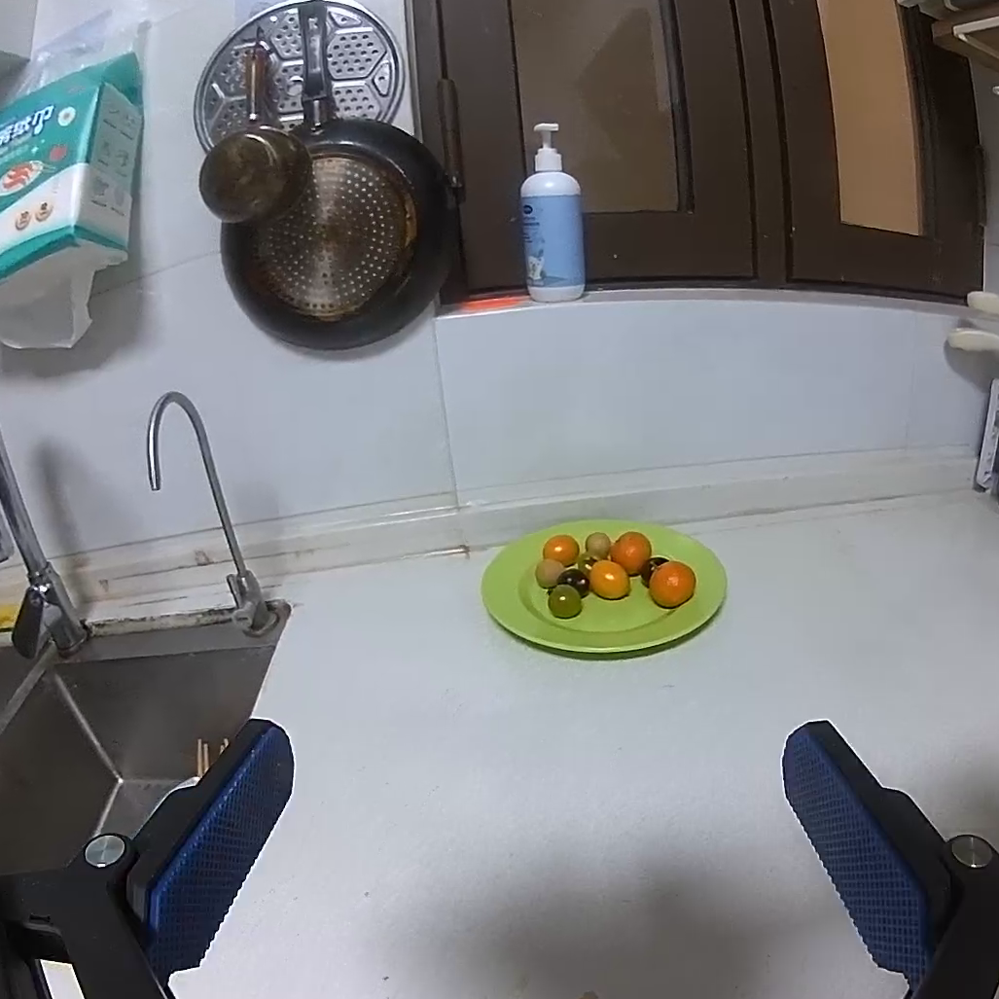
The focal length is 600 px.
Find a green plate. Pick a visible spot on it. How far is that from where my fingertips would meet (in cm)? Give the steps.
Where the fingertips would meet: at (536, 710), depth ≈ 13.1 cm
Green plate: at (623, 625), depth ≈ 49.3 cm
Forward = object depth - fingertip depth = 49.3 - 13.1 = 36.2 cm
Right of the fingertips ≈ 7.2 cm
Down from the fingertips ≈ 2.4 cm
Distance = √(forward² + right² + down²) = √(36.2² + 7.2² + 2.4²) = 37.0 cm
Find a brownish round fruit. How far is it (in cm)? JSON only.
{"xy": [633, 547], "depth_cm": 54.7}
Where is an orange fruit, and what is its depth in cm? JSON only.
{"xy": [671, 586], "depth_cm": 49.6}
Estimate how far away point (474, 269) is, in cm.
58.1
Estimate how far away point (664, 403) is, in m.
0.608
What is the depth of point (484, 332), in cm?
55.2
